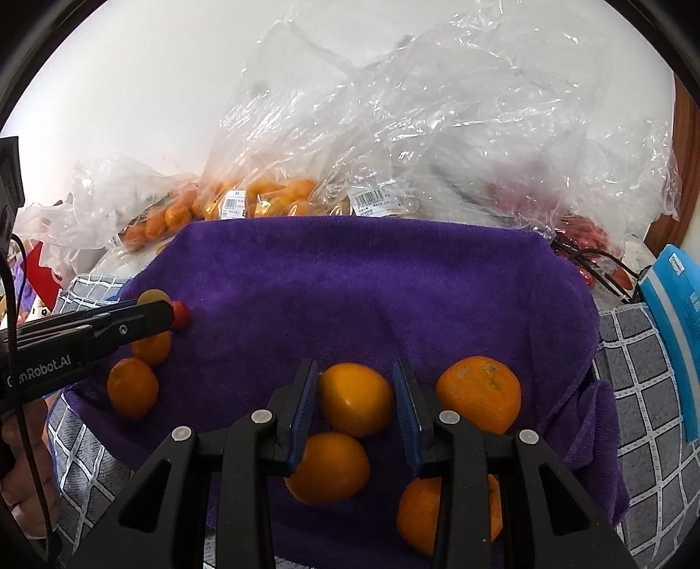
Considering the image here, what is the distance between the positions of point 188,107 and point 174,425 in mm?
414

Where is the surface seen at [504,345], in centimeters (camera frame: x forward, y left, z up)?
(14.4, -9.0, -2.9)

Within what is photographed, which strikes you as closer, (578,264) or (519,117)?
(519,117)

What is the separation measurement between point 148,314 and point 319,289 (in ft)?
0.39

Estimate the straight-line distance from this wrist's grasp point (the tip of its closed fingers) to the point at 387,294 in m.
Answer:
0.07

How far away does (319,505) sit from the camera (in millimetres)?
94

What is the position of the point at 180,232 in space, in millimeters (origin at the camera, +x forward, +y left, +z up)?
(222, 175, 65)

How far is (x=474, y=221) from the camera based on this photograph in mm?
200

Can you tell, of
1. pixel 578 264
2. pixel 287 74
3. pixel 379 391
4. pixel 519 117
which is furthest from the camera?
pixel 287 74

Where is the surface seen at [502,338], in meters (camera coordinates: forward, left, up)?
(0.148, -0.091, -0.025)

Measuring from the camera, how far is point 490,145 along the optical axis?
5.82 inches

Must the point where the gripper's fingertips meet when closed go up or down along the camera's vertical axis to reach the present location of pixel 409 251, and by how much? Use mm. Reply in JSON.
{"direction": "up", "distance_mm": 70}

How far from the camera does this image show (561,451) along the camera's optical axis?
80 mm

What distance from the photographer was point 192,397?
0.448 ft

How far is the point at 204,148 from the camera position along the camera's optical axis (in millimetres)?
316

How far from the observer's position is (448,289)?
18.0 cm

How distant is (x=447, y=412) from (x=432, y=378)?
5.8 cm

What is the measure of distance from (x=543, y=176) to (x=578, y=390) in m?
0.15

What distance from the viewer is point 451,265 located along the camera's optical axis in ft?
0.61

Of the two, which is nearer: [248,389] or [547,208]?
[248,389]

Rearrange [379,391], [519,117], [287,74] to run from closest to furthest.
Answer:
[379,391] → [519,117] → [287,74]

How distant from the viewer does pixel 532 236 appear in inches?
6.43

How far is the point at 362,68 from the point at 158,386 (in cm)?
32.9

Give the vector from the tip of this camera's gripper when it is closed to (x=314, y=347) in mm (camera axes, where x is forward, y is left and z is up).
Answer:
(29, 26, 7)

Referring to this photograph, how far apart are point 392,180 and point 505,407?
178mm

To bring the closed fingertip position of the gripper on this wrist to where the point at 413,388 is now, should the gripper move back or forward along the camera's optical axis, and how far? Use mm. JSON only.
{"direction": "back", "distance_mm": 36}

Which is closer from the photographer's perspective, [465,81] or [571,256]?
[465,81]
